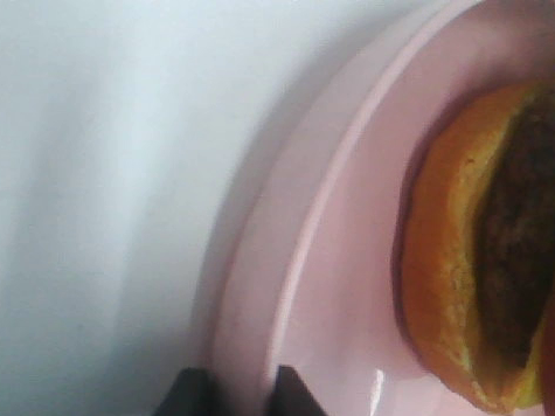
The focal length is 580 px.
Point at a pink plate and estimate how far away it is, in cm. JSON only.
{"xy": [309, 304], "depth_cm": 14.8}
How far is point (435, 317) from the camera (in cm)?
16.3
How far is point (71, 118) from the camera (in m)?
0.104
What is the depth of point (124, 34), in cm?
11.0
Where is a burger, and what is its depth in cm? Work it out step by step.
Position in the image: (506, 256)
Opposite edges: (504, 87), (504, 414)
Size in the image = 414 - 87 = 327 px
Actual size ~ 9.2 cm
Depth = focal length * actual size / size in the image = 580 * 9.2 / 327 = 16.3 cm
